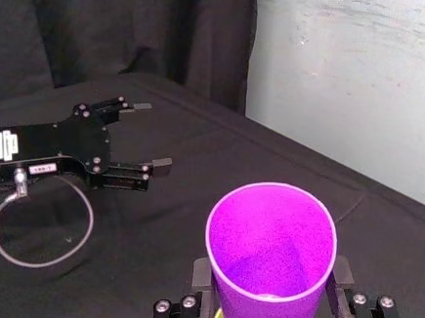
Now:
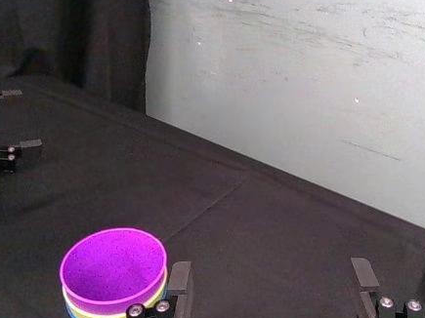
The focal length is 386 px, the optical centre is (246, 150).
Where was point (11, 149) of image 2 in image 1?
[144, 168]
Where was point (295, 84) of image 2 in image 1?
[409, 91]
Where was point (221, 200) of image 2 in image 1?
[337, 224]
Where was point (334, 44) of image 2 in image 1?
out of view
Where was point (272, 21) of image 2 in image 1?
[387, 22]
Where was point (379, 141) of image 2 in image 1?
out of view
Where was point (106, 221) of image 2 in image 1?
hidden
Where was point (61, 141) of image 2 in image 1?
[172, 146]
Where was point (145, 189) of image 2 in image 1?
hidden
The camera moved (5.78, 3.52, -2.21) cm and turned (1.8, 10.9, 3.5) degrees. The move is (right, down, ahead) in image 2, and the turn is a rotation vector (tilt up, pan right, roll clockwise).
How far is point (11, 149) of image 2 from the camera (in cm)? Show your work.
In image 1: (144, 168)
Lens distortion: small
With the camera's turn undone = (144, 168) rotated by (-1.8, -10.9, -3.5) degrees = (62, 191)
Disparity in x = 62 - 11 = 51 px
Pixels from centre = 62 - 246 = -184 px
Depth = (focal length * move right - pixels from centre * move ahead) / disparity = (386 * 5.78 - (-184) * (-2.21)) / 51 = (2231.08 - 406.64) / 51 = 1824.44 / 51 = 35.8 cm
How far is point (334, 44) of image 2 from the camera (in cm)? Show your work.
In image 1: out of view, so can't triangulate
Depth by eye: about 72.3 cm
